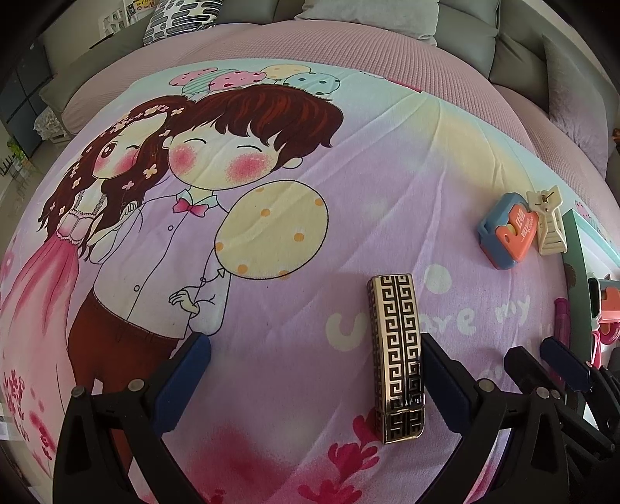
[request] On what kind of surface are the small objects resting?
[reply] They are resting on a pastel fabric cover printed with cartoon figures.
[request] How far away does the cartoon blanket @ 271,135 sit from the point where this was shot?
[reply] approximately 0.155 metres
[request] Estimate the distance from the camera to the surface at 152,434.
[reply] approximately 0.043 metres
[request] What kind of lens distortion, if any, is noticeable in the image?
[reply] The image shows strong wide-angle distortion, with the scene appearing to curve outward.
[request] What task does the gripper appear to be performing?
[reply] Picking up or placing a small patterned object
[request] How much is the distance from the cartoon blanket @ 271,135 to the surface at 243,309?
[reply] approximately 0.125 metres
